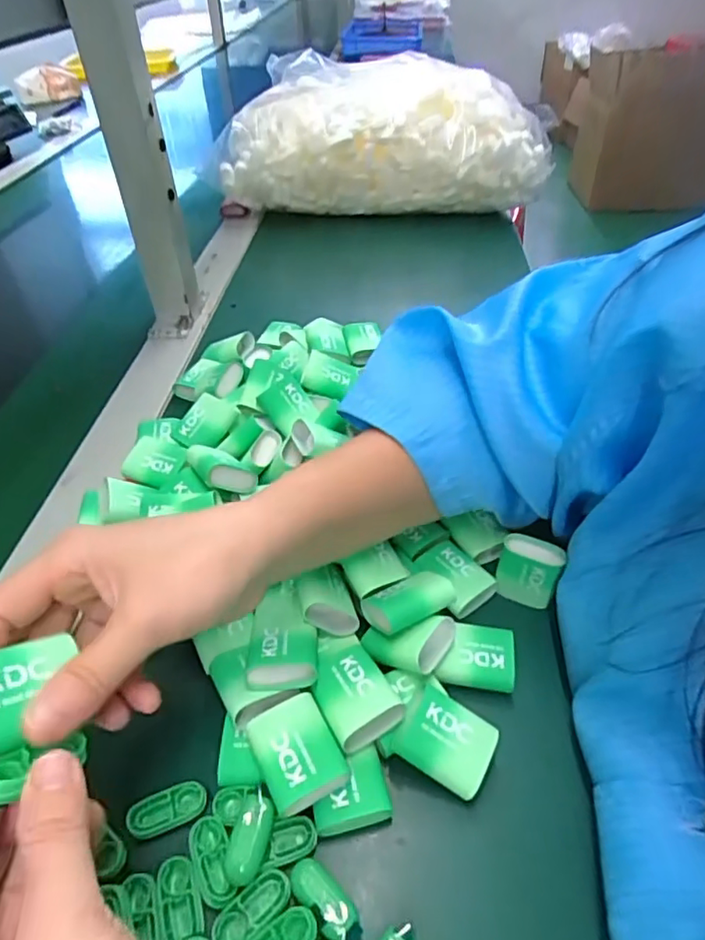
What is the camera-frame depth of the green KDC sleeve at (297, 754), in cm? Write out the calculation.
Edges: (269, 709), (319, 801)
Real size across the line of sight ≈ 4.7 cm
Apparent size = √((319 − 269)² + (801 − 709)²) = 105 px
Focal length ≈ 580 px
Distance = focal length × real size / apparent size = 580 × 4.7 / 105 = 26.0 cm
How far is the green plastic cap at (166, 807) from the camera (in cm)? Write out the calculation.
Edges: (126, 829), (207, 793)
Real size across the line of sight ≈ 4.0 cm
Apparent size = √((207 − 126)² + (829 − 793)²) = 89 px
Distance = focal length × real size / apparent size = 580 × 4.0 / 89 = 26.1 cm
